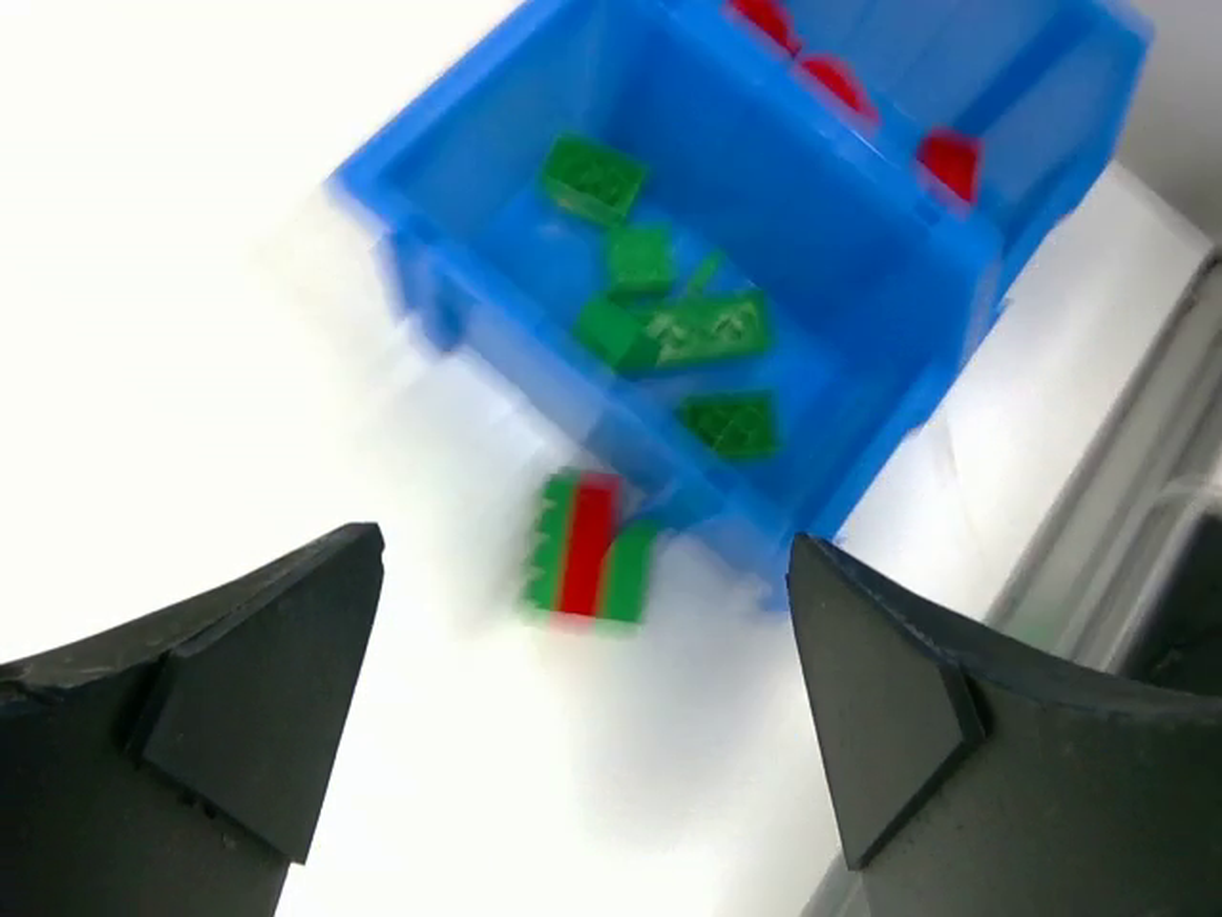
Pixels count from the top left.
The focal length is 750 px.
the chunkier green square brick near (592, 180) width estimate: 47 mm.
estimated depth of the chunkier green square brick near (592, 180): 375 mm.
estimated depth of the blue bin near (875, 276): 334 mm.
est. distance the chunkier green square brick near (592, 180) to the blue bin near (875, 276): 146 mm.
